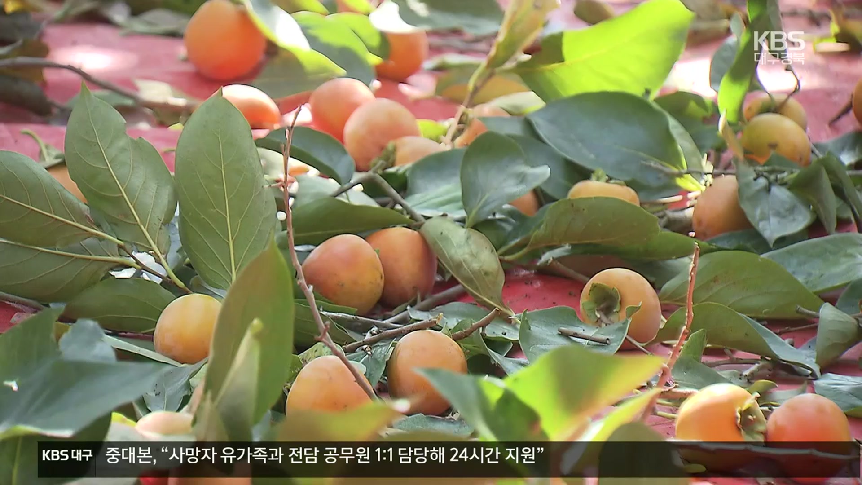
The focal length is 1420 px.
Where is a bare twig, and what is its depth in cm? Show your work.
Position in the image: (303, 283)
Opposite edges: (293, 117), (371, 397)
Span in pixels = √((371 - 293)² + (397 - 117)²) = 291 px
True span ≈ 19.7 cm
Distance from the camera = focal length · true span / span in pixels = 1420 · 19.7 / 291 = 96.1 cm
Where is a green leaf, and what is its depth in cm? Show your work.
Position in the image: (265, 341)
Opposite edges: (251, 422), (271, 241)
Span in pixels = √((271 - 251)² + (422 - 241)²) = 182 px
True span ≈ 11.1 cm
Distance from the camera = focal length · true span / span in pixels = 1420 · 11.1 / 182 = 86.6 cm
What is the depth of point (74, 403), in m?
0.840
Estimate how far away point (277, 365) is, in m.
0.868
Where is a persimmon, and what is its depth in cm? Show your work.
Position in the image: (810, 430)
Opposite edges: (790, 398), (833, 475)
Span in pixels = √((833 - 790)² + (475 - 398)²) = 88 px
True span ≈ 6.4 cm
Distance from the camera = focal length · true span / span in pixels = 1420 · 6.4 / 88 = 103.3 cm
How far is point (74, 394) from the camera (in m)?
0.846
